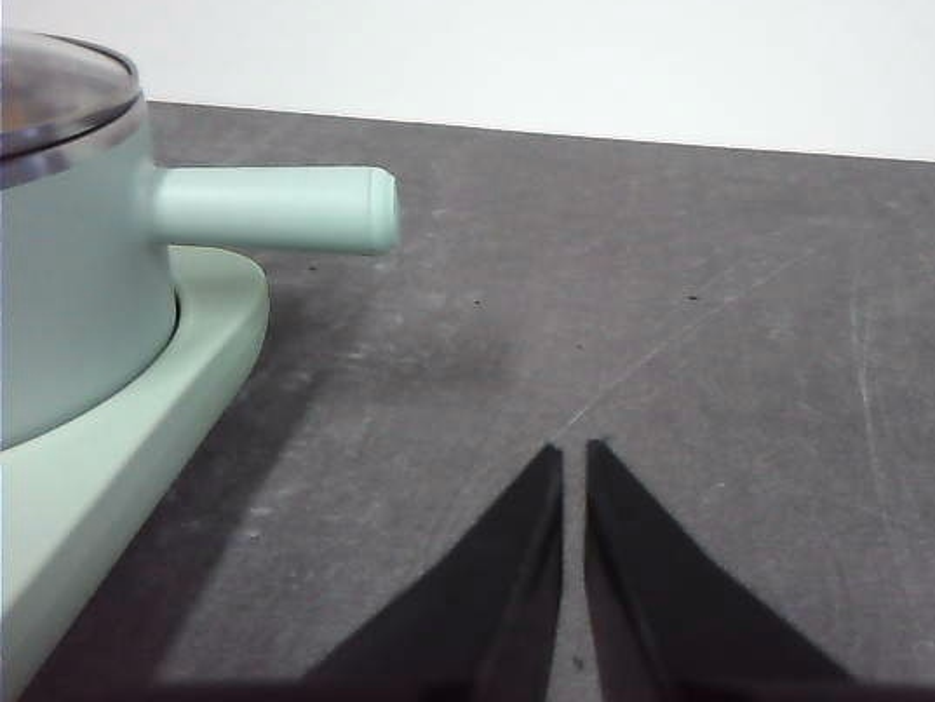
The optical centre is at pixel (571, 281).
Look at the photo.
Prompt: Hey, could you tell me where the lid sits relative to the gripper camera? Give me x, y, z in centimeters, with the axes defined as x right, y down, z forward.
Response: (-16.1, -6.1, 25.0)

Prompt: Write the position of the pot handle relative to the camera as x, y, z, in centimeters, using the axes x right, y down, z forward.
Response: (-8.2, -2.4, 26.5)

